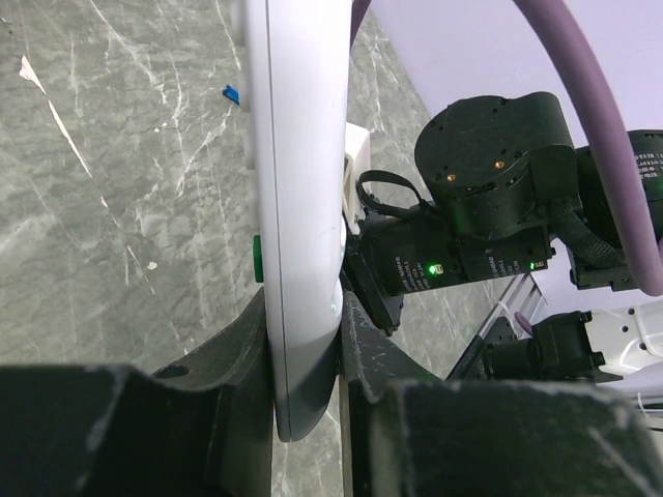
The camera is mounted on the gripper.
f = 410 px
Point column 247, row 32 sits 63mm from the camera.
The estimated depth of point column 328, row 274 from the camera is 91mm.
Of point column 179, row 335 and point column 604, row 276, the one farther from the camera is point column 179, row 335.
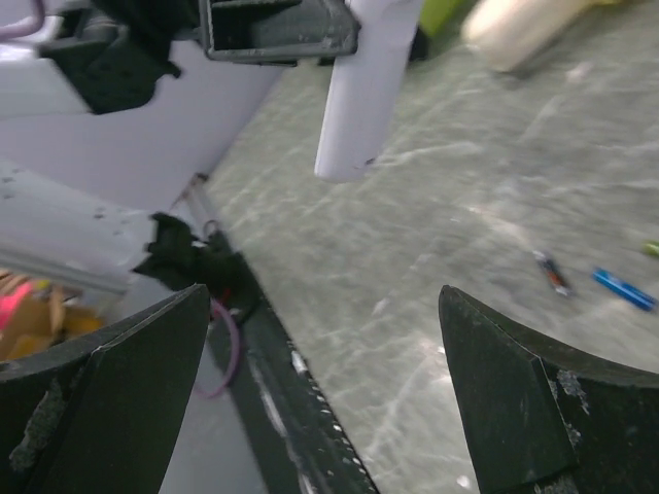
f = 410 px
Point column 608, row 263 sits 316mm from the camera.
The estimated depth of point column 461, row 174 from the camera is 431mm.
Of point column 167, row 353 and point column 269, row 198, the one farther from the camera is point column 269, row 198.
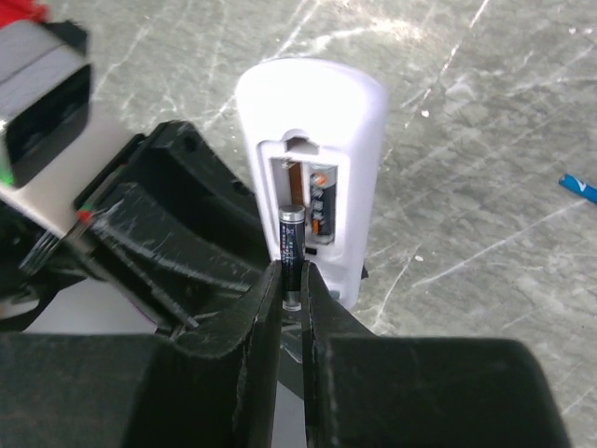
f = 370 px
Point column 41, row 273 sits 206mm from the camera.
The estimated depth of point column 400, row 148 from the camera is 354mm.
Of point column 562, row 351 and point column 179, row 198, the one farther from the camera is point column 562, row 351.
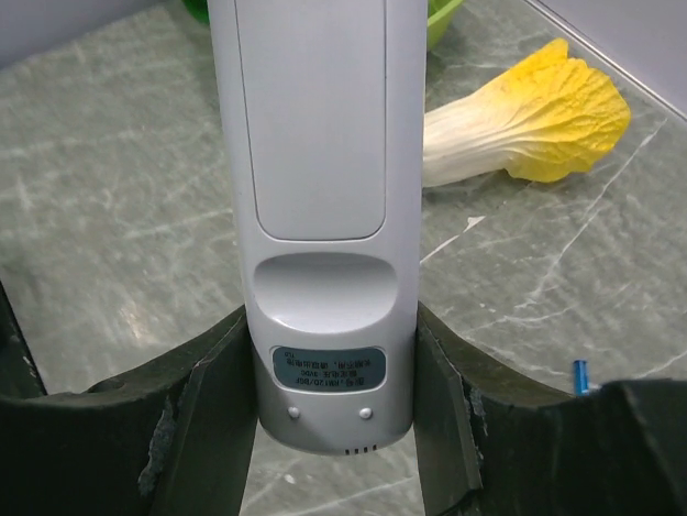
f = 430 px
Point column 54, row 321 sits 404mm from the camera.
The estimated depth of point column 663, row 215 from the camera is 448mm.
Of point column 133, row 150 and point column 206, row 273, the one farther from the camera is point column 133, row 150.
